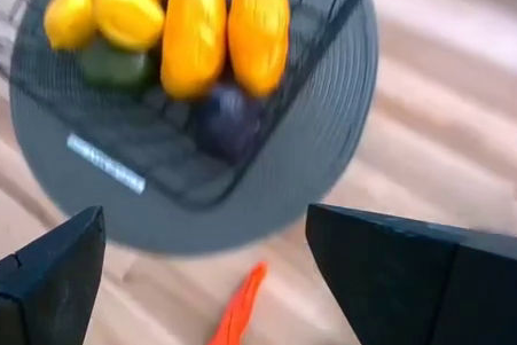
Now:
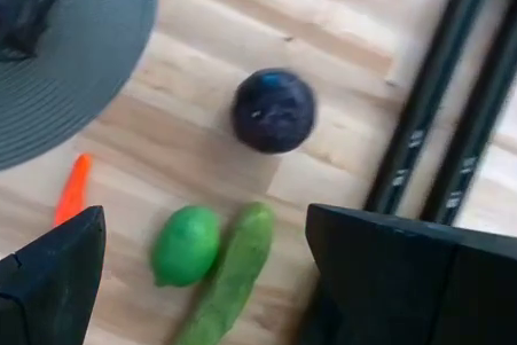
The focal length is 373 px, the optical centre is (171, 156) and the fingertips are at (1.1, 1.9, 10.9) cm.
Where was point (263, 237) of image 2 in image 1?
out of view
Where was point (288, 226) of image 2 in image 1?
out of view
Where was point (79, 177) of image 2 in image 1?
[254, 283]
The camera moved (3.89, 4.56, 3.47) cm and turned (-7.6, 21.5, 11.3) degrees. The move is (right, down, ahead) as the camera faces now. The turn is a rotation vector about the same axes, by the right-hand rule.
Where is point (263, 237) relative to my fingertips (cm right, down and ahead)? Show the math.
In image 1: out of view, so can't triangulate
Depth by eye ≈ 30.1 cm
Right of the camera = (x - centre x) * depth / focal length = (263 - 171) * 30.1 / 373 = 7.4 cm
Down from the camera = (y - centre y) * depth / focal length = (237 - 156) * 30.1 / 373 = 6.5 cm
Offset = (right, down, depth) - fingertips = (7.4, 6.5, 30.1) - (1.1, 1.9, 10.9) = (6.3, 4.6, 19.2) cm
Between the fingers? no
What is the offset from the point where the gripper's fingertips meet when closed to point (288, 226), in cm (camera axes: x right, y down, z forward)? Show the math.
In image 1: out of view, so can't triangulate
Depth by eye ≈ 33.5 cm
Right of the camera = (x - centre x) * depth / focal length = (288 - 171) * 33.5 / 373 = 10.5 cm
Down from the camera = (y - centre y) * depth / focal length = (226 - 156) * 33.5 / 373 = 6.3 cm
Offset = (right, down, depth) - fingertips = (10.5, 6.3, 33.5) - (1.1, 1.9, 10.9) = (9.4, 4.4, 22.6) cm
Between the fingers? no
